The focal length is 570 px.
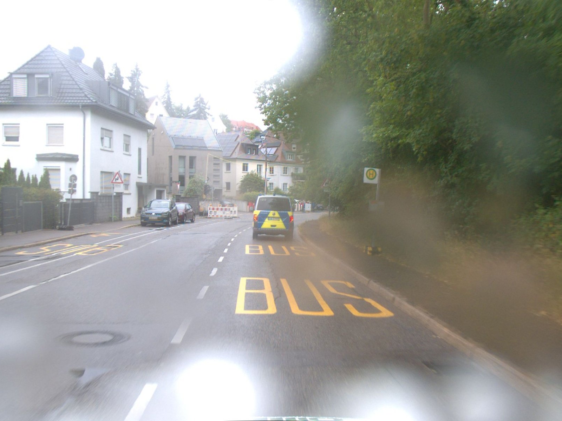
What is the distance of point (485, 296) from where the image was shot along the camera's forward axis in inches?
363

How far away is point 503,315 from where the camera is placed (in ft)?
24.9

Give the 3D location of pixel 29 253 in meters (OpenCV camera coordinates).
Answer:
(-7.61, 1.24, 16.98)

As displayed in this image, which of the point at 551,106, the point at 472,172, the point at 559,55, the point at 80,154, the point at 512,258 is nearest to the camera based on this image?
the point at 559,55

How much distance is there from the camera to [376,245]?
18.0 meters

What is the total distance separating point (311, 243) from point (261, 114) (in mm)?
23826

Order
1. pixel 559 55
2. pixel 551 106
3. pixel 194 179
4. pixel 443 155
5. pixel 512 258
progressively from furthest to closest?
pixel 194 179 → pixel 443 155 → pixel 512 258 → pixel 551 106 → pixel 559 55

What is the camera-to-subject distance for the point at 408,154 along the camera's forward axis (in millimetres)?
18196

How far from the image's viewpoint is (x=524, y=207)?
13.3 metres

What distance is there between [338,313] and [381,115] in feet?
30.9

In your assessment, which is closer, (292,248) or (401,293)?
(401,293)

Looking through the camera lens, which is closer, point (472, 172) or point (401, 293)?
point (401, 293)

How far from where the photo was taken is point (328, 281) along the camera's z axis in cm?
1195

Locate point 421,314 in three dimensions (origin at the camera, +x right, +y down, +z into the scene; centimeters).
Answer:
(197, 139, 801)

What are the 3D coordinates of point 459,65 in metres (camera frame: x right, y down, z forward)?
(3.92, -3.04, 12.55)

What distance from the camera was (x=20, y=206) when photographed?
2323 cm

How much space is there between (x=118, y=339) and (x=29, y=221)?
20159mm

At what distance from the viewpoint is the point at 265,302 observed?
9035 millimetres

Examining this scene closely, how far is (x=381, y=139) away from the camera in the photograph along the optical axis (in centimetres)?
1614

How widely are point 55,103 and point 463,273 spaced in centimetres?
3330

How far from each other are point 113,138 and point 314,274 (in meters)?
32.5

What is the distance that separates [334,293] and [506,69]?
6180mm

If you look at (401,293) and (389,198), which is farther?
(389,198)
